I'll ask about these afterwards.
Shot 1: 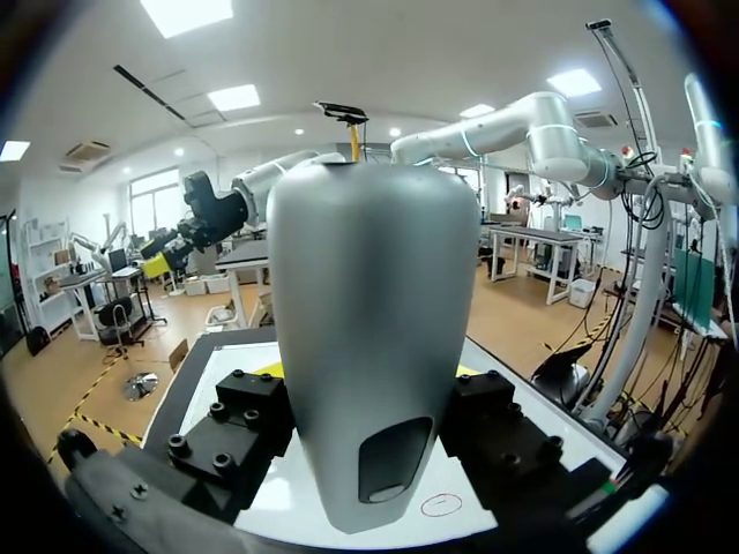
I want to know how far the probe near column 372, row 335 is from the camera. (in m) 0.06 m
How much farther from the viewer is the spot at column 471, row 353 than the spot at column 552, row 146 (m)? 0.14 m
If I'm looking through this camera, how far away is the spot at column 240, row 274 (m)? 3.46 m
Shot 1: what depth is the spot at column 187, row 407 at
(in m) 0.29 m
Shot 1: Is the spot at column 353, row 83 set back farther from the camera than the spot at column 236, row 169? No
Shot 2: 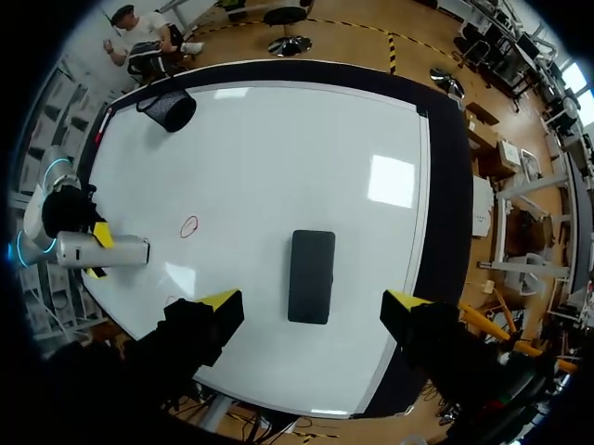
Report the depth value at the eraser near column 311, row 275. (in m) 0.21 m
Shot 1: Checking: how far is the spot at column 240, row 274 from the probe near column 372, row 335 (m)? 3.95 m
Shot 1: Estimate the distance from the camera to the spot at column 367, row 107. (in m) 3.17 m
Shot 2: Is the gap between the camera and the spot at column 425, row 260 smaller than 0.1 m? No
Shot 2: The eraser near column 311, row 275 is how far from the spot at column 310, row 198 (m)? 0.10 m
